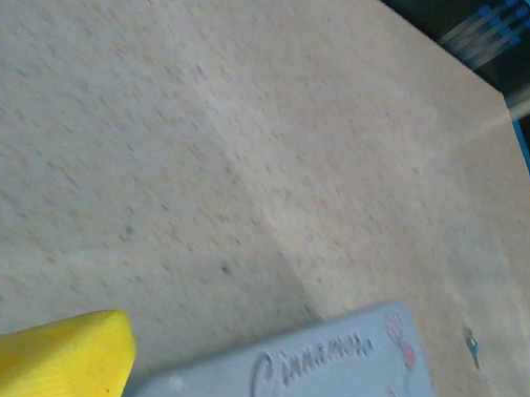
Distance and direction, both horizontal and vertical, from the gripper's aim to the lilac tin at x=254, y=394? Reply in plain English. To line the gripper up with the lilac tin at x=254, y=394, it should move 33 millimeters to the left and 83 millimeters down.
